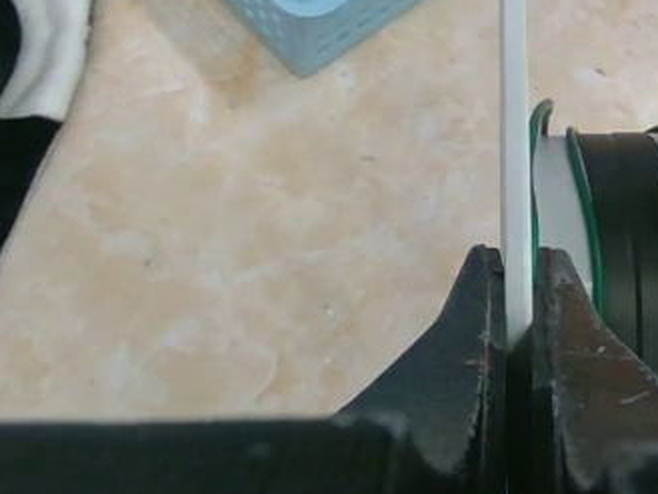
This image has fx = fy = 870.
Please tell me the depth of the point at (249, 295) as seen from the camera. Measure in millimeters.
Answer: 478 millimeters, roughly.
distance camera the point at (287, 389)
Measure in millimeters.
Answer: I'd say 462 millimeters.
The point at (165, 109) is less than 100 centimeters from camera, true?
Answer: Yes
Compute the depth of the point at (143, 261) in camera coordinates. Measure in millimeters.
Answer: 484 millimeters.
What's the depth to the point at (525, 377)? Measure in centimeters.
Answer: About 9.5 centimeters.
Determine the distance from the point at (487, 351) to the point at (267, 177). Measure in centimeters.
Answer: About 40.8 centimeters apart.
